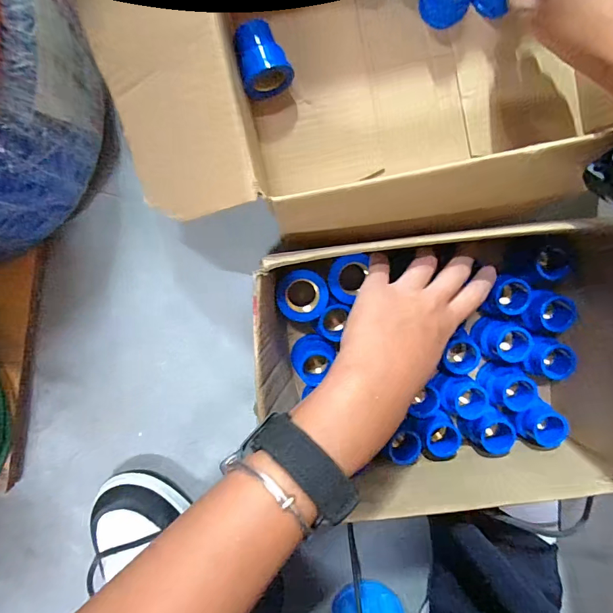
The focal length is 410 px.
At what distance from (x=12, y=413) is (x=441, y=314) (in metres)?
0.385

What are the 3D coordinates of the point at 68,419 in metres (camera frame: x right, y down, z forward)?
(-0.229, 0.109, 0.391)

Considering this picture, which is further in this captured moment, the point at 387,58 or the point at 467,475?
the point at 467,475

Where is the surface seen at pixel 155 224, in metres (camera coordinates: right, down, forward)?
(-0.134, -0.073, 0.361)

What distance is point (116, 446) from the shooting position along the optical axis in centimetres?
39.7

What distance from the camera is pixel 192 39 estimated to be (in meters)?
0.240

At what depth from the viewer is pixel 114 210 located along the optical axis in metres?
0.356

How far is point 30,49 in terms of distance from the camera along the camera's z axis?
25.8 centimetres

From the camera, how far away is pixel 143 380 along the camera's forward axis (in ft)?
1.284

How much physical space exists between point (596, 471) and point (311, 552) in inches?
12.29

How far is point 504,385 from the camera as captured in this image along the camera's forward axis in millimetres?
369

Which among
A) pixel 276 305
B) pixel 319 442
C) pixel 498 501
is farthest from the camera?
pixel 498 501

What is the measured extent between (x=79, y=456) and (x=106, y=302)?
158 millimetres

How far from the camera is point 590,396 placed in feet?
1.174

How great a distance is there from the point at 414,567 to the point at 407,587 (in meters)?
0.021

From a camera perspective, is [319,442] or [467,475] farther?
[467,475]

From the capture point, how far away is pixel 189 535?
0.630 feet

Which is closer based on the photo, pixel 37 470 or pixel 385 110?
pixel 385 110

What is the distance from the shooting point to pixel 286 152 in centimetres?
35.8

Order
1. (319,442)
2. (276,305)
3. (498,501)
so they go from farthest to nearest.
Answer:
1. (498,501)
2. (276,305)
3. (319,442)

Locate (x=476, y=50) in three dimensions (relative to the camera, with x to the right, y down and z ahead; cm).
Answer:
(14.8, -22.3, 35.2)

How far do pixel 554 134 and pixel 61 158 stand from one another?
1.358 feet

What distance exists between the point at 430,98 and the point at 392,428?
0.952 feet
